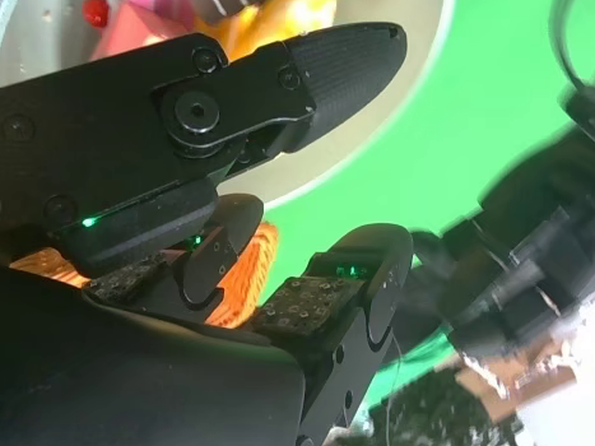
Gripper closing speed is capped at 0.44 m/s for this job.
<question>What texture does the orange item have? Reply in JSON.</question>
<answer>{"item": "orange item", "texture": "stringy, ridged strands"}</answer>
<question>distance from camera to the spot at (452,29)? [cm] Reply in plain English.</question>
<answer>Seen from the camera, the spot at (452,29) lies at a depth of 38.0 cm.</answer>
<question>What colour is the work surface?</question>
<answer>The work surface is bright green.</answer>
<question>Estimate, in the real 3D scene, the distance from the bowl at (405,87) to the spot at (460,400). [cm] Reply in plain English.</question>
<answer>Going straight from the bowl at (405,87) to the spot at (460,400) covers 431.9 cm.</answer>
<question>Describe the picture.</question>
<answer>Black robotic fingers fill the foreground over a green surface, with a rounded pale container of colourful items at the top, something orange behind the fingers, and a blurry black mechanical object on the right.</answer>
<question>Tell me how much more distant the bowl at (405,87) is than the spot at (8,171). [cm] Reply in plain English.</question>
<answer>The depth offset of the bowl at (405,87) relative to the spot at (8,171) is 18.9 cm.</answer>
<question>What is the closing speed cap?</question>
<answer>The closing speed is capped at 0.44 m/s.</answer>
